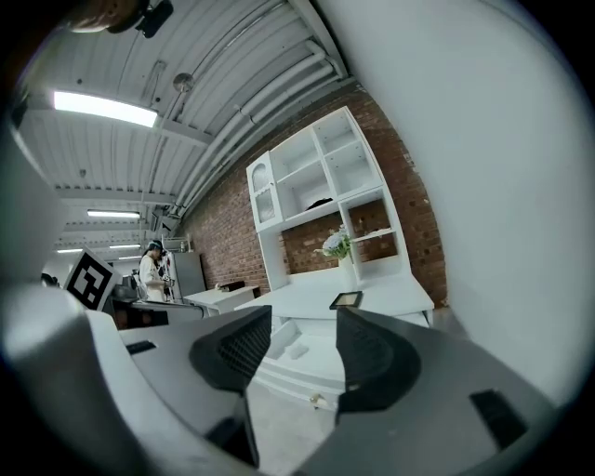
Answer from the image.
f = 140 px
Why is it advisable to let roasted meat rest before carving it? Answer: Resting helps the meat retain its juices when it is cut.
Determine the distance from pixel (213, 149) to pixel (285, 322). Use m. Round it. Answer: 2.0
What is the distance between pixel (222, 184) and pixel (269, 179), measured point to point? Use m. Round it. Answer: 1.4
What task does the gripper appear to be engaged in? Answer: Possibly opening or closing a drawer.
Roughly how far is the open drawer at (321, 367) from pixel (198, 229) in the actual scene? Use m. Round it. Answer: 3.2
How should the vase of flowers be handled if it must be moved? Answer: Grasp the vase gently and keep it upright.
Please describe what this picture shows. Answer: A two-fingered gripper faces a white desk with a shelving hutch against a brick wall, while a person stands in the background of a room with a white ribbed ceiling.
